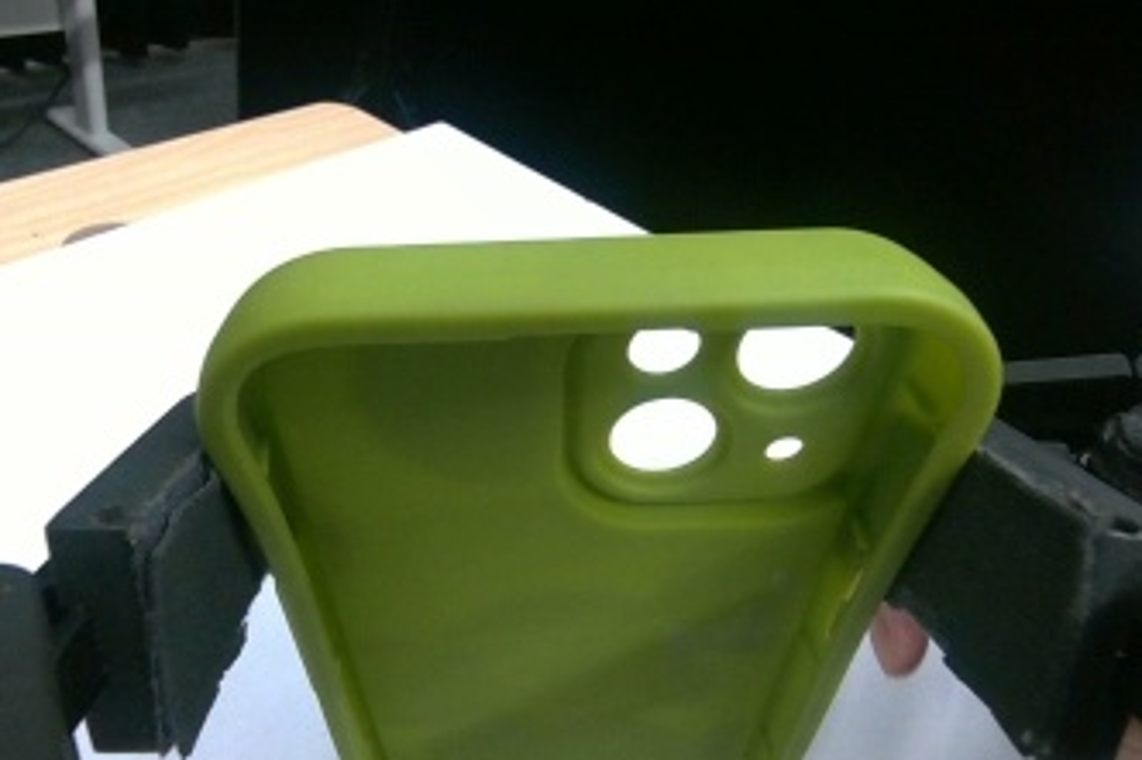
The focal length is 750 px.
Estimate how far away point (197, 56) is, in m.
2.183
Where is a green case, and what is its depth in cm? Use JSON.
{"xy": [579, 617], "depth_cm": 9.8}
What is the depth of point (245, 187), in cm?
41.4
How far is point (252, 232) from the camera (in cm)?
38.4
